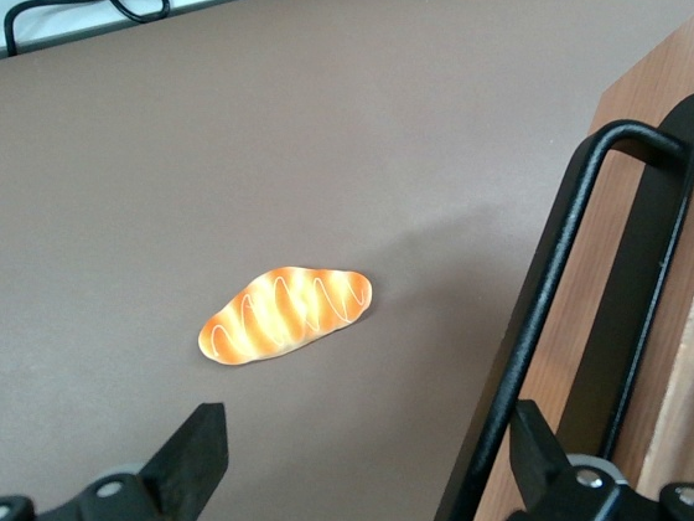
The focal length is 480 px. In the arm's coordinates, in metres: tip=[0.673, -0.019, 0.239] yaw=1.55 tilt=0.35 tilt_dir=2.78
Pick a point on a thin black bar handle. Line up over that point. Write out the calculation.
Thin black bar handle: at (545, 287)
Spot straight below the gripper: (350, 343)
Offset right in the image: about 0.052 m
Offset up in the image: about 0.031 m
Image right, in the arm's axes = (cos(yaw), sin(yaw)) = (cos(1.55), sin(1.55)) = (0.021, 1.000)
Image up, in the arm's axes = (-sin(yaw), cos(yaw)) = (-1.000, 0.021)
Move = offset right * image right + offset up * image up = 0.052 * (0.021, 1.000) + 0.031 * (-1.000, 0.021) = (-0.030, 0.053) m
Goal = tip + move = (0.673, -0.019) + (-0.030, 0.053) = (0.643, 0.034) m
Distance to move = sqrt((-0.030)^2 + 0.053^2) = 0.061 m
Lined up before the move (within 0.02 m)? 0.061 >= 0.02, so no
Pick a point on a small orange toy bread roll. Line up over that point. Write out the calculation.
Small orange toy bread roll: at (285, 315)
Spot straight below the gripper: (350, 343)
Offset right in the image: about -0.048 m
Offset up in the image: about 0.023 m
Image right, in the arm's axes = (cos(yaw), sin(yaw)) = (cos(1.55), sin(1.55)) = (0.021, 1.000)
Image up, in the arm's axes = (-sin(yaw), cos(yaw)) = (-1.000, 0.021)
Move = offset right * image right + offset up * image up = -0.048 * (0.021, 1.000) + 0.023 * (-1.000, 0.021) = (-0.024, -0.048) m
Goal = tip + move = (0.673, -0.019) + (-0.024, -0.048) = (0.649, -0.067) m
Distance to move = sqrt((-0.024)^2 + (-0.048)^2) = 0.054 m
Lined up before the move (within 0.02 m)? 0.054 >= 0.02, so no
